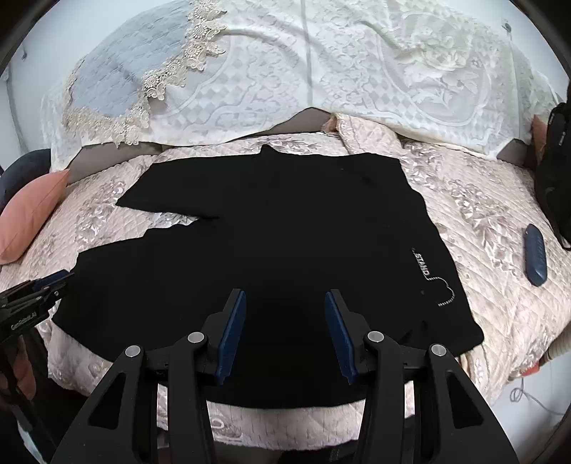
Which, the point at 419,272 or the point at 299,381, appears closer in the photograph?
the point at 299,381

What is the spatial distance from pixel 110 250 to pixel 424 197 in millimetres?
521

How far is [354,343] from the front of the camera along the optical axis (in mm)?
75

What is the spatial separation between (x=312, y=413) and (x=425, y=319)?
13.0cm

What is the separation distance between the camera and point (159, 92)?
1.376 ft

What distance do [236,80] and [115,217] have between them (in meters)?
0.426

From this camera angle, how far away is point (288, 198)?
29.8 centimetres

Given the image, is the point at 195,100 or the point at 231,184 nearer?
the point at 231,184

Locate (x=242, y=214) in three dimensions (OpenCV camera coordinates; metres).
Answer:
(-0.055, -0.034, 0.288)

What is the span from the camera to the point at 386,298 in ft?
0.592

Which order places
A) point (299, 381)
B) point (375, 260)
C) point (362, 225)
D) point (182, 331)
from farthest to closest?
point (362, 225) → point (375, 260) → point (182, 331) → point (299, 381)

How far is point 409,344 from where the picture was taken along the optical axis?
0.150m

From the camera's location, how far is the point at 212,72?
418mm

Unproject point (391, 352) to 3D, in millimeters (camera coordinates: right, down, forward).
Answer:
(39, 41, 65)

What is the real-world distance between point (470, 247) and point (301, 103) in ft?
1.526

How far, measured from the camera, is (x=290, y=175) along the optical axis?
33.6 cm

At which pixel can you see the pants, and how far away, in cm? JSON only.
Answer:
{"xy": [271, 232], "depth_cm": 25.7}

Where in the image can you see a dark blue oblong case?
(535, 255)

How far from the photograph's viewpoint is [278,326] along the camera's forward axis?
0.179m
